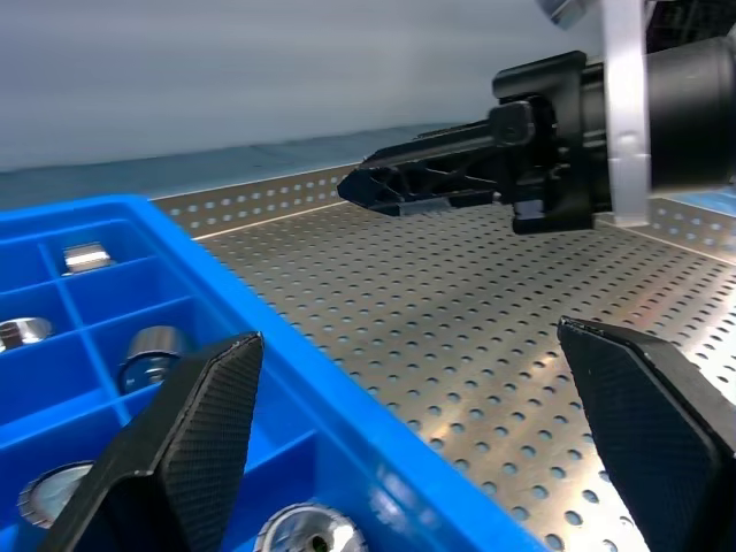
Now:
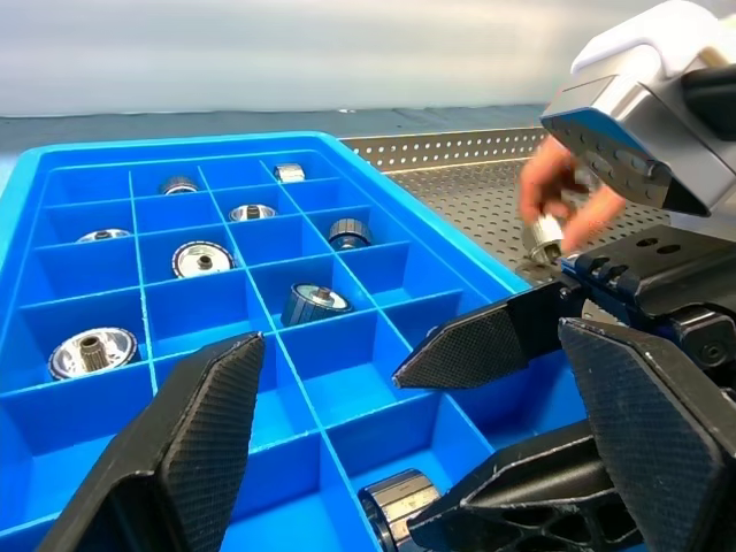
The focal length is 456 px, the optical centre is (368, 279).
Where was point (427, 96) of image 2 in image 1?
[288, 127]
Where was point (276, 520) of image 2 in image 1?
out of view
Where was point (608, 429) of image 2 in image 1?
on the gripper
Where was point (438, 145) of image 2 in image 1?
[300, 185]
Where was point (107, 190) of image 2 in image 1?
out of view
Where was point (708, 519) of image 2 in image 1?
on the gripper
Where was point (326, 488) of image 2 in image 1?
out of view
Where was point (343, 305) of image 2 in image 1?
hidden
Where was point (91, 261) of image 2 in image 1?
out of view
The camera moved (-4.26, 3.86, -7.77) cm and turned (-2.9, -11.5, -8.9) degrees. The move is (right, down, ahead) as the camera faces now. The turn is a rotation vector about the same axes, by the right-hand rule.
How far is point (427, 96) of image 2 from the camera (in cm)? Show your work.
Match in image 1: (288, 127)
Lens distortion: small
Corrected for the turn = (288, 127) rotated by (2.9, 11.5, 8.9) degrees = (406, 99)
Parallax in x = 406 - 427 = -21 px
Pixels from centre = 406 - 368 = 38 px
Depth = (focal length · move right - pixels from centre · move ahead) / parallax = (456 · (-4.26) - 38 · (-7.77)) / (-21) = (-1942.56 - (-295.26)) / (-21) = -1647.3 / (-21) = 78.4 cm
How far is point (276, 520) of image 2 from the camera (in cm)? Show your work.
Match in image 1: out of view, so can't triangulate
Depth ≈ 16.7 cm
